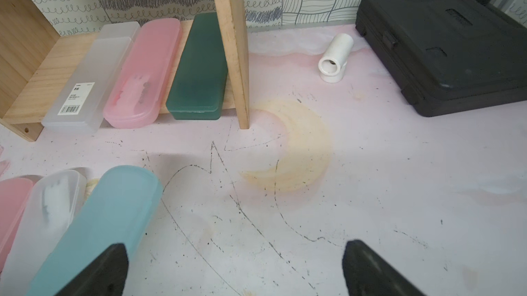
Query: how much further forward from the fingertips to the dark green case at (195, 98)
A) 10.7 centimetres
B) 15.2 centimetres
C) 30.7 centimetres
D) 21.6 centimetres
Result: D
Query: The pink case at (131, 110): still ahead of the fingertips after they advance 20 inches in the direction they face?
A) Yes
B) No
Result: B
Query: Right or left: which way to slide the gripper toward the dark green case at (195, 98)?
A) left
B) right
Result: A
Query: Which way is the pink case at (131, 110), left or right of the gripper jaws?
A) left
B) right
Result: A
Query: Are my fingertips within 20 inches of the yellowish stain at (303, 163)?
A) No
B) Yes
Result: B
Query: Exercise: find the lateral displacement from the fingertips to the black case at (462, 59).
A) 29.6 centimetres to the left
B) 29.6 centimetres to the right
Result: B
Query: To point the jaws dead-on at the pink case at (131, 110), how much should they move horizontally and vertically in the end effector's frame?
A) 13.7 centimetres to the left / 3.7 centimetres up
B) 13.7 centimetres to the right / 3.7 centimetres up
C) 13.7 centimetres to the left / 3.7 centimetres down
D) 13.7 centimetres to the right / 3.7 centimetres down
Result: C
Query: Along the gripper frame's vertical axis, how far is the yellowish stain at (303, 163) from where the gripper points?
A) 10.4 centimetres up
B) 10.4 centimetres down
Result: B
